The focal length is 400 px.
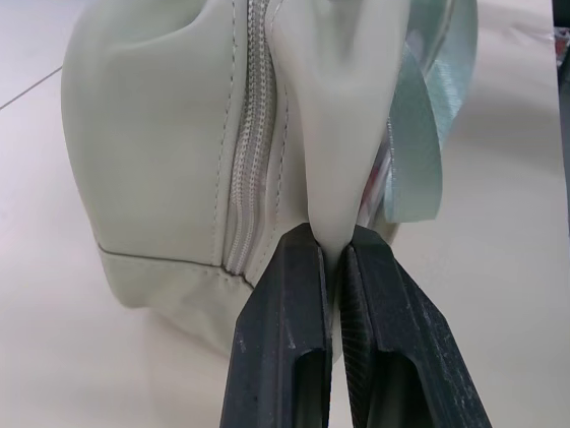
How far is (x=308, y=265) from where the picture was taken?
2.87 inches

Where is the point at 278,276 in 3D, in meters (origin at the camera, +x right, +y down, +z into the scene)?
(-0.001, 0.011, 0.072)

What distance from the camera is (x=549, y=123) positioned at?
0.326 m

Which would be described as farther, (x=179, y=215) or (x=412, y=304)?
(x=179, y=215)

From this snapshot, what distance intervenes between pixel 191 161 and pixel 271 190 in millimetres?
23

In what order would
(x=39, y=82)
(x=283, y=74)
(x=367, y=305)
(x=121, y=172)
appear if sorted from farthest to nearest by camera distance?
(x=39, y=82)
(x=121, y=172)
(x=283, y=74)
(x=367, y=305)

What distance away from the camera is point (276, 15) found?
87mm

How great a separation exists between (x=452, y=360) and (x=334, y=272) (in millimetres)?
30

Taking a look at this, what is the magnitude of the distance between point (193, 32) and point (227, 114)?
0.83 inches

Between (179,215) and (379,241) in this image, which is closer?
(379,241)

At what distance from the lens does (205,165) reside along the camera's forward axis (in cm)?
10.8

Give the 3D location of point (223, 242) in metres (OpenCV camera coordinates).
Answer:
(-0.018, 0.008, 0.118)

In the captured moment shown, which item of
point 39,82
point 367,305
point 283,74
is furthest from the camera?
point 39,82

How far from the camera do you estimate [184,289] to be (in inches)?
5.28

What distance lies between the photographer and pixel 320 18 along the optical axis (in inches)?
3.35

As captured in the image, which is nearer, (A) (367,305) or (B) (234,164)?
(A) (367,305)

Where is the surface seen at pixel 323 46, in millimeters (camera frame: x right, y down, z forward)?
(8, -35, 84)

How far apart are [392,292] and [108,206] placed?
9.0 centimetres

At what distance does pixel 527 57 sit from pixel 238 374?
0.462 m

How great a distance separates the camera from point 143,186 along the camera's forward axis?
115 mm

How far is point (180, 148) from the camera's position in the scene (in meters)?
0.108

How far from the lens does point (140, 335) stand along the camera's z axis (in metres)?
0.182

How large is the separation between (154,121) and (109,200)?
1.20 inches
